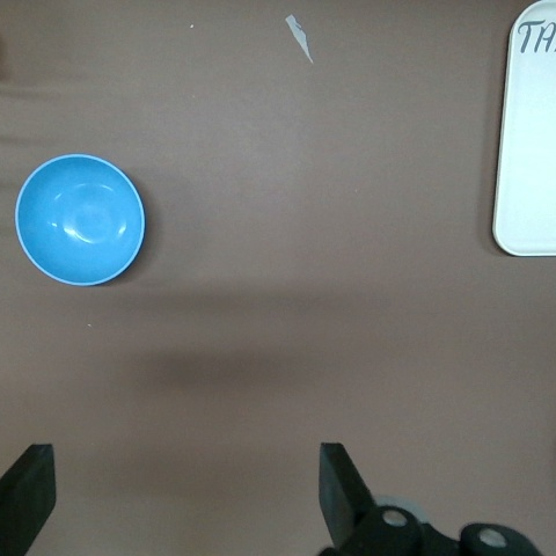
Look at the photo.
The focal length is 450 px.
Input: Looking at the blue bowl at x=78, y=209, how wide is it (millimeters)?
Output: 133
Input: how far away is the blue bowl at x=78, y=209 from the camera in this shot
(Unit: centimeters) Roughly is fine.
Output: 50
